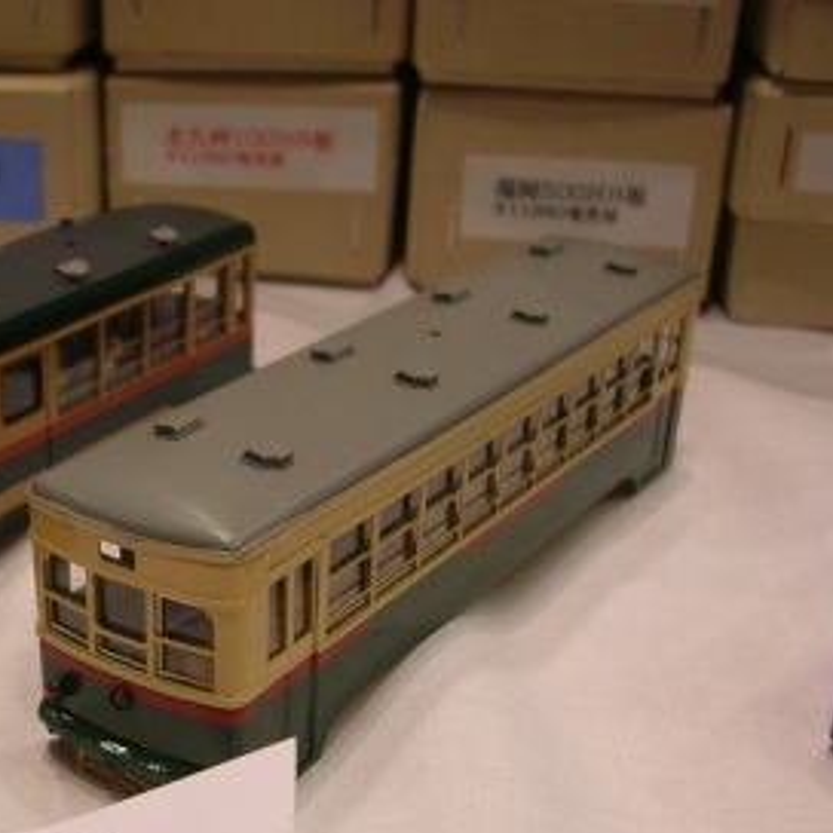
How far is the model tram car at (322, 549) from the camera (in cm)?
21.5
